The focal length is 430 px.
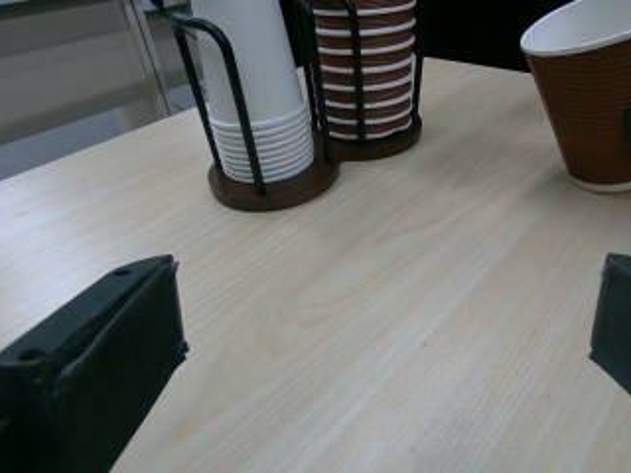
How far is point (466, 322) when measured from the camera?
0.216 m

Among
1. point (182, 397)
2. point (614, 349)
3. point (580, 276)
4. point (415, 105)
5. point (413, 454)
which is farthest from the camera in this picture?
point (415, 105)

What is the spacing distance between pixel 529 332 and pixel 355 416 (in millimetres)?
97

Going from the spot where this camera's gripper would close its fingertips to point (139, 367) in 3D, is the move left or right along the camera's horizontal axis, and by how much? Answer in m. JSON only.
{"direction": "left", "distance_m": 0.049}

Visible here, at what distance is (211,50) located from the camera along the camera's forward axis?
27.9 centimetres

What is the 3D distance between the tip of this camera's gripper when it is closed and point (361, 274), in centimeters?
14.2

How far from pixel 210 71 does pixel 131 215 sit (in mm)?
126

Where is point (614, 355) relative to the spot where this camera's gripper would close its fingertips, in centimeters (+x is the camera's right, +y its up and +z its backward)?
(3.6, -1.5, 3.7)

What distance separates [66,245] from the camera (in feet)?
1.039

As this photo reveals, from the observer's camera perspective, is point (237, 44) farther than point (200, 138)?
No

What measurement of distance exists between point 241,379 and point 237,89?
0.171 meters

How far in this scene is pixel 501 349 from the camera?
0.199 metres

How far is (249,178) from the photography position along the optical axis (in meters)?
0.325

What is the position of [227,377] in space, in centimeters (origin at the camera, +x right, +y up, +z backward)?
(-4.2, -6.8, -20.9)

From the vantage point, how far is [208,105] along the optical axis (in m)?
0.319

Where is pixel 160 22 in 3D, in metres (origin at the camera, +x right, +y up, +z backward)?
(-0.529, 0.736, -1.517)

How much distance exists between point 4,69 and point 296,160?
4.677 feet

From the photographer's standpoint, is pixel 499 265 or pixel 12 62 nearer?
pixel 499 265

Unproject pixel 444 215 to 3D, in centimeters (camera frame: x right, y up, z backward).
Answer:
(9.0, 1.4, -29.0)

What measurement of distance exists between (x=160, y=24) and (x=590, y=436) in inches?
67.27

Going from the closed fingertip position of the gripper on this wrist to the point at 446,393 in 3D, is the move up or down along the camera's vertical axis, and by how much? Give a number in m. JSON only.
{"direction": "down", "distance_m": 0.062}

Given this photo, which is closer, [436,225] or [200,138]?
[436,225]

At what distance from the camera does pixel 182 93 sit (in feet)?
5.553

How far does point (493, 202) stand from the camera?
0.296m

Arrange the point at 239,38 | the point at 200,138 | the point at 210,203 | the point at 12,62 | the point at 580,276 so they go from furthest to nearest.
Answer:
the point at 12,62
the point at 200,138
the point at 210,203
the point at 239,38
the point at 580,276

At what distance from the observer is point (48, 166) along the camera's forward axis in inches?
16.95

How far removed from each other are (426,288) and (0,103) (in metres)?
1.581
